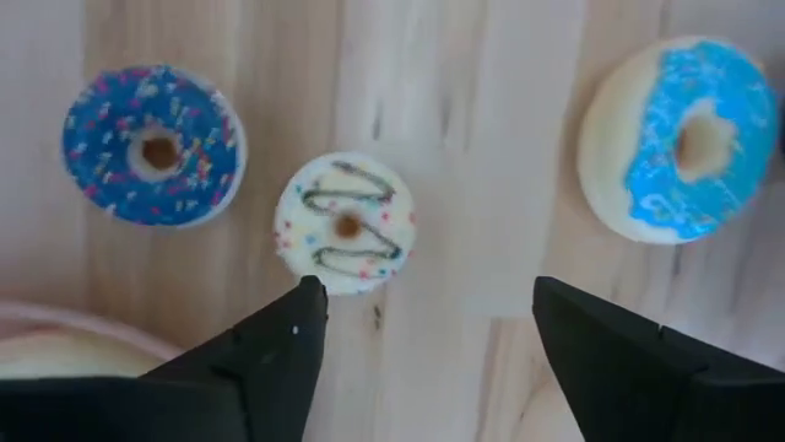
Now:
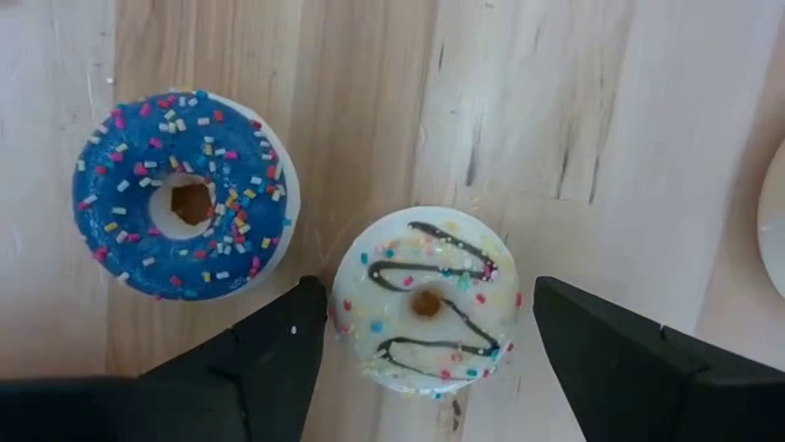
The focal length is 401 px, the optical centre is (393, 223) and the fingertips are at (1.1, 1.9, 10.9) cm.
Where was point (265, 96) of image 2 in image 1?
[212, 71]
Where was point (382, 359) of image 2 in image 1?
[316, 264]
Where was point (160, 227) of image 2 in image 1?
[135, 170]
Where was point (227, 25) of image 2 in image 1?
[180, 14]
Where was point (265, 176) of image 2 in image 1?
[221, 127]
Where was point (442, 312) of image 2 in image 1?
[358, 228]
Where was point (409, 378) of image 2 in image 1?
[337, 278]
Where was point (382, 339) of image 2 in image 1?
[315, 249]
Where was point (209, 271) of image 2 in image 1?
[181, 201]
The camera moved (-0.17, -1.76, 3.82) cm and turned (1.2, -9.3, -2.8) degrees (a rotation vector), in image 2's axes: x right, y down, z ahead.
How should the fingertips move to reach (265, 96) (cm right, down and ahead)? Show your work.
Same point in image 1: (212, 71)
Lens distortion: small
With the camera's turn undone = (212, 71) rotated by (-1.2, 9.3, 2.8) degrees = (293, 82)
Parallax in x = 293 − 265 = 28 px
Pixels from centre = 293 − 393 = -100 px
Depth = (focal length × move right − pixels from centre × move ahead) ÷ parallax = (401 × (-0.17) − (-100) × 3.82) ÷ 28 = (-68.17 − (-382)) ÷ 28 = 313.83 ÷ 28 = 11.2 cm
Right of the camera = (x − centre x) × depth ÷ focal length = (265 − 393) × 11.2 ÷ 401 = -3.6 cm
Down from the camera = (y − centre y) × depth ÷ focal length = (96 − 223) × 11.2 ÷ 401 = -3.5 cm
From the fingertips = (right, down, depth) − fingertips = (-3.6, -3.5, 11.2) − (1.1, 1.9, 10.9) = (-4.7, -5.4, 0.3) cm
Between the fingers? no
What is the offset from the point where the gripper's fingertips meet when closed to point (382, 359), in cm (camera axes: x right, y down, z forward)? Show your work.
Same point in image 1: (316, 264)
Lens distortion: small
With the camera's turn undone = (316, 264) rotated by (-1.2, 9.3, 2.8) degrees = (380, 270)
Parallax in y = 270 − 359 = -89 px
Pixels from centre = 270 − 223 = 47 px
Depth = (focal length × move down − pixels from centre × move ahead) ÷ parallax = (401 × (-1.76) − 47 × 3.82) ÷ (-89) = (-705.76 − 179.54) ÷ (-89) = -885.3 ÷ (-89) = 9.9 cm
Right of the camera = (x − centre x) × depth ÷ focal length = (382 − 393) × 9.9 ÷ 401 = -0.3 cm
Down from the camera = (y − centre y) × depth ÷ focal length = (359 − 223) × 9.9 ÷ 401 = 3.4 cm
From the fingertips = (right, down, depth) − fingertips = (-0.3, 3.4, 9.9) − (1.1, 1.9, 10.9) = (-1.4, 1.5, -1.0) cm
Between the fingers? maybe
